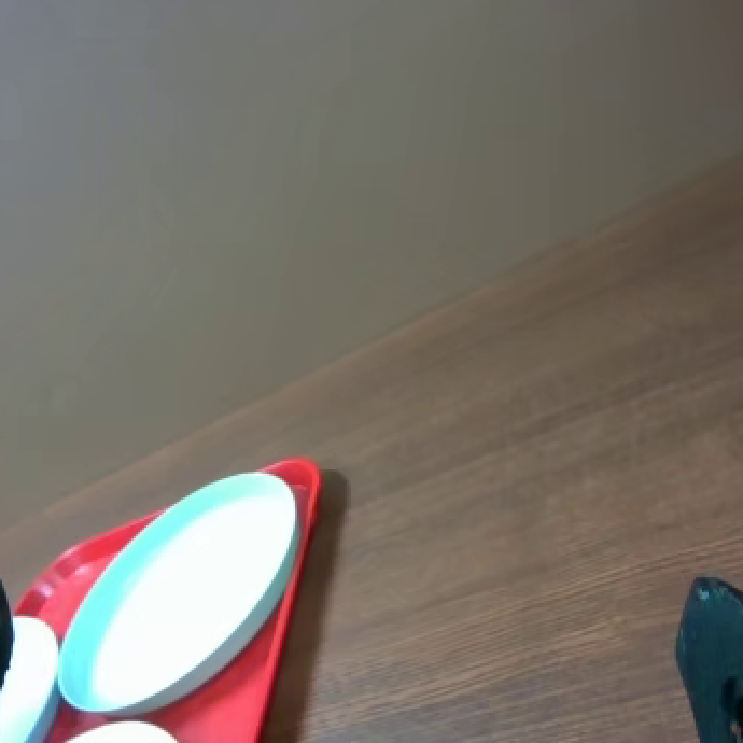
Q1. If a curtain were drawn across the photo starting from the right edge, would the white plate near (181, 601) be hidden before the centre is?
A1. No

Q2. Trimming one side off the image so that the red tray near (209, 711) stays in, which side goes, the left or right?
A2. Right

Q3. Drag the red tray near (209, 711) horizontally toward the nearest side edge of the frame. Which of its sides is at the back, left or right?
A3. Right

